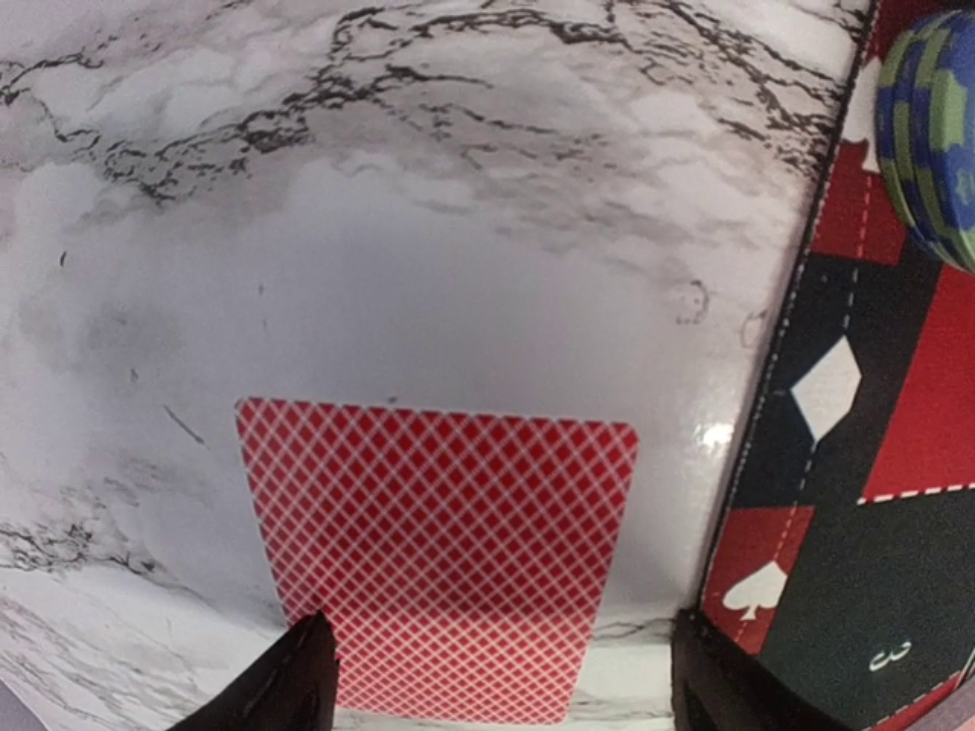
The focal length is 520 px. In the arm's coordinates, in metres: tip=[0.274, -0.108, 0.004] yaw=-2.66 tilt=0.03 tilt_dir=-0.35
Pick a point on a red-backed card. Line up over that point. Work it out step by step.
Red-backed card: at (448, 536)
Spot straight below the gripper: (502, 642)
Error right in the picture ≈ -0.008 m
Error up in the picture ≈ 0.029 m
Picture right, in the arm's axes = (cos(yaw), sin(yaw)) = (cos(-2.66), sin(-2.66)) = (-0.886, -0.463)
Picture up, in the arm's axes = (-sin(yaw), cos(yaw)) = (0.463, -0.886)
Move = error right · picture right + error up · picture up = -0.008 · (-0.886, -0.463) + 0.029 · (0.463, -0.886) = (0.021, -0.022) m
Goal = tip + move = (0.274, -0.108) + (0.021, -0.022) = (0.295, -0.130) m
Distance to move = √(0.021² + (-0.022)²) = 0.030 m
Already lined up (within 0.02 m)? 0.030 ≥ 0.02, so no
